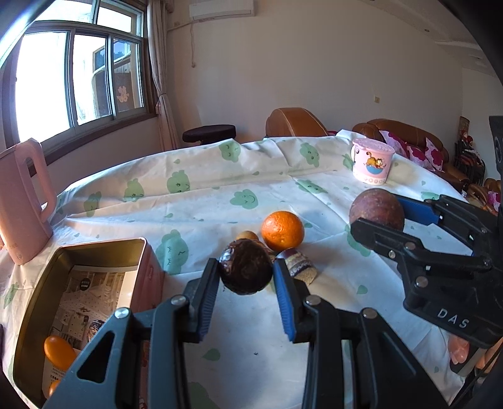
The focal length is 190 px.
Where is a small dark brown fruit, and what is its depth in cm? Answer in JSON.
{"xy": [245, 263], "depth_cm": 11.1}
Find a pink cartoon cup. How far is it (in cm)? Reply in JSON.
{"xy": [371, 155], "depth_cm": 31.5}
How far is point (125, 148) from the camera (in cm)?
140.6
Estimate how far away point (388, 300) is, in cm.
13.8
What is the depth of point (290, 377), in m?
0.100
